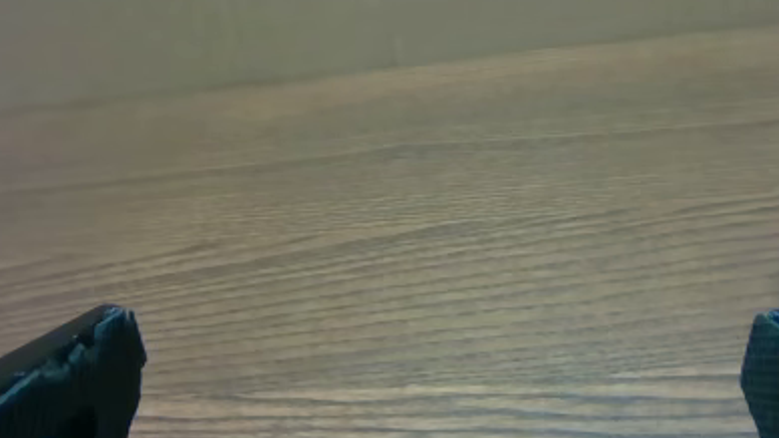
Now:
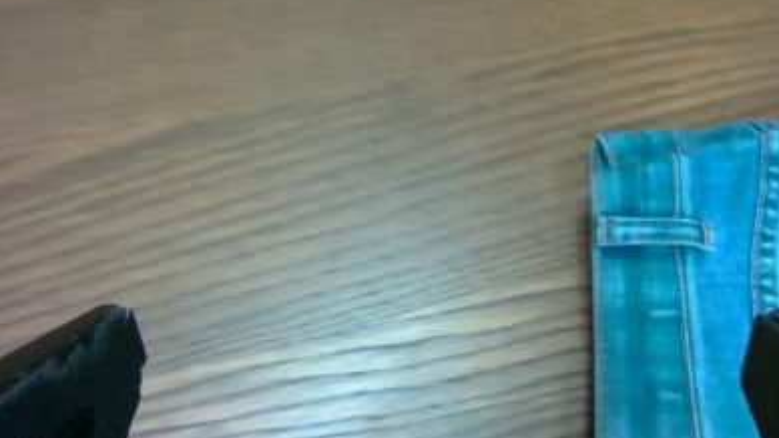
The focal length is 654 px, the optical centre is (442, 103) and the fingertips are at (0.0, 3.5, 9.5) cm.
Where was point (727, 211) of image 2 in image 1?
out of view
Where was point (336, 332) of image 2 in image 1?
[542, 379]
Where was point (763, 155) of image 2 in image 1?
out of view
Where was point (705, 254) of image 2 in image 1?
out of view
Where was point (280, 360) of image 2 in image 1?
[488, 393]
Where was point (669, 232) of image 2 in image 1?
out of view
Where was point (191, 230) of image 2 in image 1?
[428, 292]
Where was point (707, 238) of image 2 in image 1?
out of view
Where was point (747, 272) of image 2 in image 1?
out of view
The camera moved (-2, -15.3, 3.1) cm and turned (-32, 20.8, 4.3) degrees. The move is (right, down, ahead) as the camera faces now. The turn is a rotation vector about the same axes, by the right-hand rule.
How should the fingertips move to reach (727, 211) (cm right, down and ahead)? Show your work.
In image 1: out of view, so can't triangulate
Estimated depth ≈ 28.2 cm
Right of the camera = (x - centre x) * depth / focal length = (727 - 442) * 28.2 / 654 = 12.3 cm
Down from the camera = (y - centre y) * depth / focal length = (211 - 103) * 28.2 / 654 = 4.7 cm
From the fingertips = (right, down, depth) - fingertips = (12.3, 4.7, 28.2) - (0.0, 3.5, 9.5) = (12.3, 1.2, 18.7) cm
Between the fingers? no
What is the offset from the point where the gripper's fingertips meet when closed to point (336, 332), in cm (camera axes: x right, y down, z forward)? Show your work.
In image 1: (542, 379)
Lens distortion: small
Without the rotation = (542, 379) rotated by (32, -20.8, -4.3) degrees = (303, -4)
Disparity in y = -4 - 332 = -336 px
Pixels from centre = -4 - 103 = -107 px
Depth = (focal length * move down - pixels from centre * move ahead) / disparity = (654 * (-15.3) - (-107) * 3.1) / (-336) = (-10006.2 - (-331.7)) / (-336) = -9674.5 / (-336) = 28.8 cm
Right of the camera = (x - centre x) * depth / focal length = (336 - 442) * 28.8 / 654 = -4.7 cm
Down from the camera = (y - centre y) * depth / focal length = (332 - 103) * 28.8 / 654 = 10.1 cm
From the fingertips = (right, down, depth) - fingertips = (-4.7, 10.1, 28.8) - (0.0, 3.5, 9.5) = (-4.7, 6.6, 19.3) cm
Between the fingers? no
